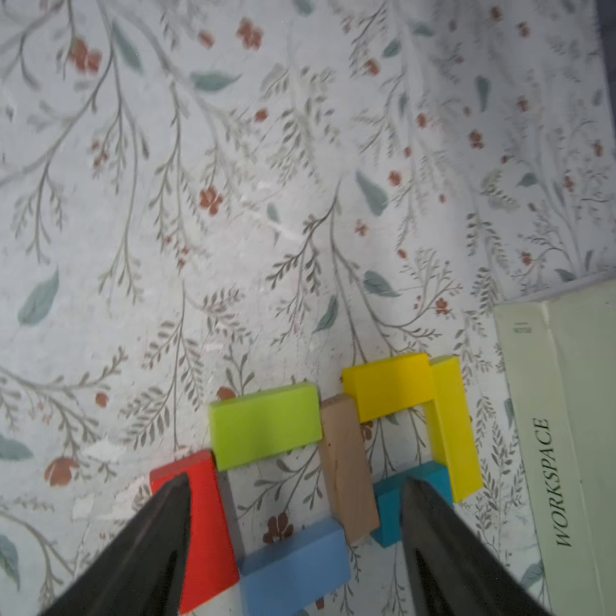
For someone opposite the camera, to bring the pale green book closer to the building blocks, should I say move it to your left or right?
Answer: Right.
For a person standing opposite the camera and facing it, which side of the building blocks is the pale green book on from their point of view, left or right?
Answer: Left.
